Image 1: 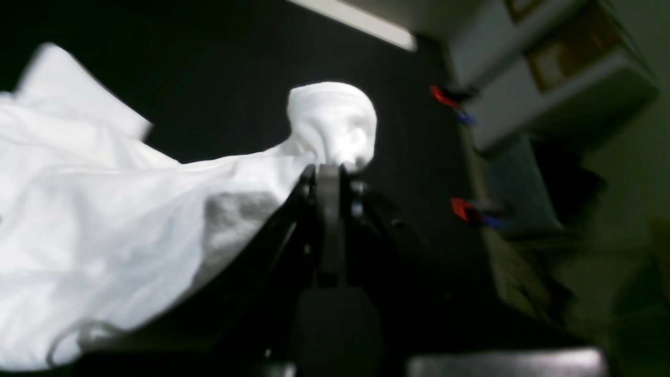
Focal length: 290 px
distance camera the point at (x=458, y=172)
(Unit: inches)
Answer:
22.0
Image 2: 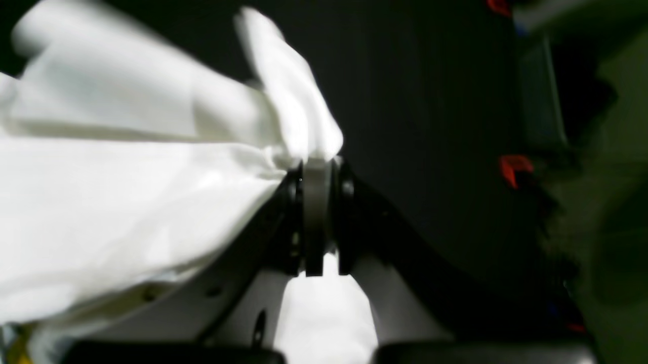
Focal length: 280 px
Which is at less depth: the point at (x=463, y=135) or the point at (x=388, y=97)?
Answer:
point at (x=388, y=97)
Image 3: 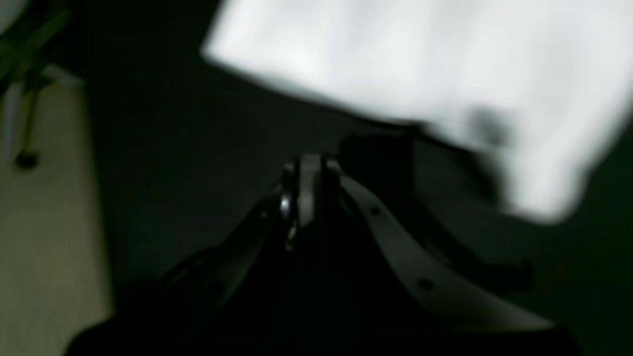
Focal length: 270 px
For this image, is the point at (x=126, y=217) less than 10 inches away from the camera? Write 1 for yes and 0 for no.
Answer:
1
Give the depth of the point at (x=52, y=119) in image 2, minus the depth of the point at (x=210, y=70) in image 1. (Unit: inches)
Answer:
-8.9
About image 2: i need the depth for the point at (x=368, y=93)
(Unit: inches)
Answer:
11.6
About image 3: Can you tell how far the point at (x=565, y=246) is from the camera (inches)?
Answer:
5.3
